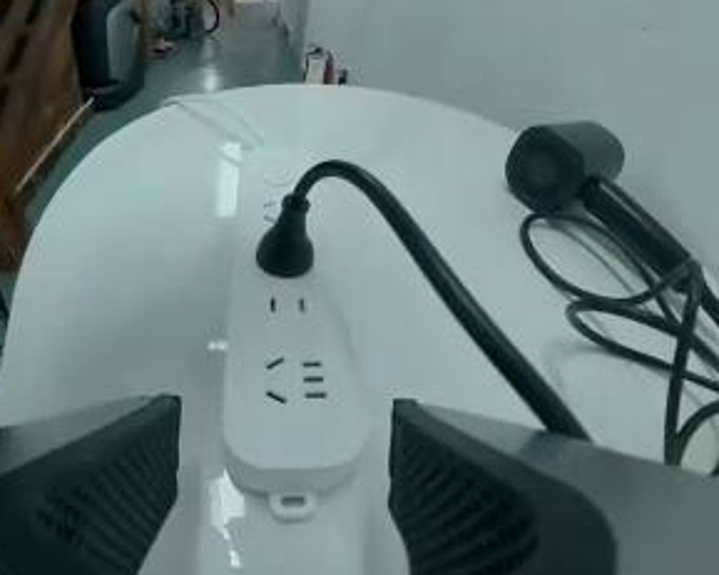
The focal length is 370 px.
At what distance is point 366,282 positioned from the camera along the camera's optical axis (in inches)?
8.84

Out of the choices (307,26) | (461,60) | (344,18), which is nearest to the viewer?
(461,60)

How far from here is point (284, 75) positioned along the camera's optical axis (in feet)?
8.188

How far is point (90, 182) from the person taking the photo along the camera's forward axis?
232 millimetres

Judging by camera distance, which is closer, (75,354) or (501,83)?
(75,354)

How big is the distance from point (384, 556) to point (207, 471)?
0.074 meters

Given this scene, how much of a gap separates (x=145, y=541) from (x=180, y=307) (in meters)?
0.128

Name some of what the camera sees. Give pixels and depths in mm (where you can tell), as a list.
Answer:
- black hair dryer (561, 165): 283 mm
- black round plug (289, 242): 178 mm
- black cable (473, 314)
- white plastic power strip (289, 387): 143 mm

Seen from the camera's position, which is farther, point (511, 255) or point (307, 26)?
point (307, 26)

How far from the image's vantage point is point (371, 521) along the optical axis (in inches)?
5.47

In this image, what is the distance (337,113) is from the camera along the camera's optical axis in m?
0.382

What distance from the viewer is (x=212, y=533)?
12.3cm

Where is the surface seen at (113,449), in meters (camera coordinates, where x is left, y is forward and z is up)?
(0.048, 0.064, -0.035)

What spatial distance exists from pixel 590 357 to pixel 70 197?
36.3 centimetres

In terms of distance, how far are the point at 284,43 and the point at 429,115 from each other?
3.478 meters

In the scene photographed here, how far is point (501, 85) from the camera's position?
2.066 feet

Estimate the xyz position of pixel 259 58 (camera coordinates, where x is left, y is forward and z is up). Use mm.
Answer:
(780, 2685, 1900)

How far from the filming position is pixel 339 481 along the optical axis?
13.7cm
